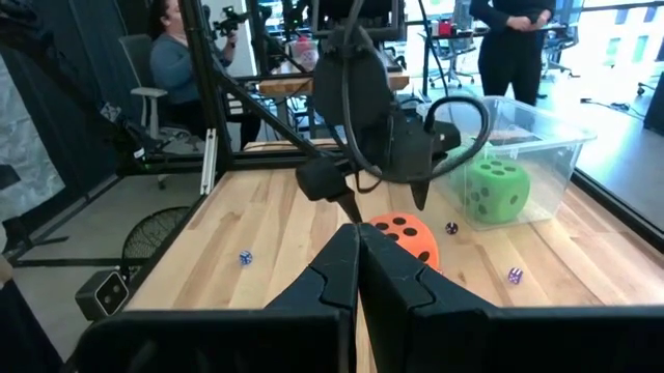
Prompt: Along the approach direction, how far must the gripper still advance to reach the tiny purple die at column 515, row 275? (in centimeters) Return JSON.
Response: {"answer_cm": 26.5}

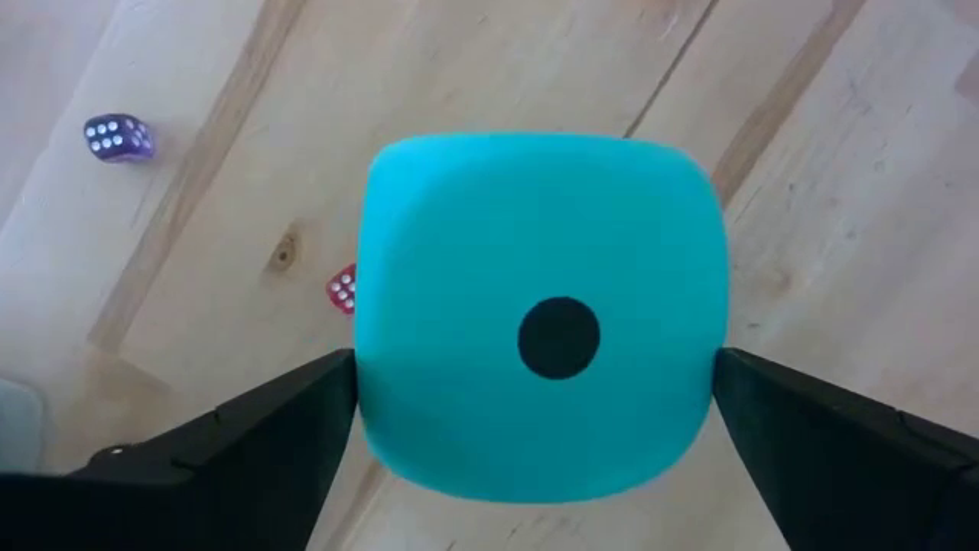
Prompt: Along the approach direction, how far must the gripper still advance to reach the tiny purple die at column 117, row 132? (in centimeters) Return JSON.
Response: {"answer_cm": 7.1}

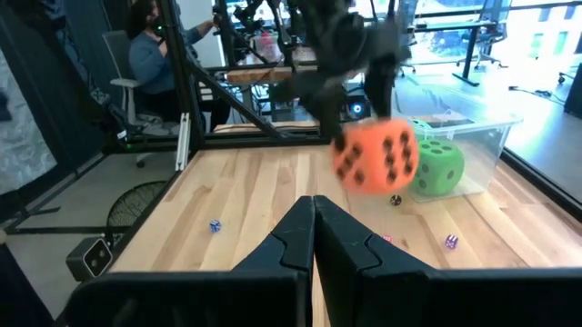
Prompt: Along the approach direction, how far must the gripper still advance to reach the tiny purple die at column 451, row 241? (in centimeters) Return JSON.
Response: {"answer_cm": 26.5}

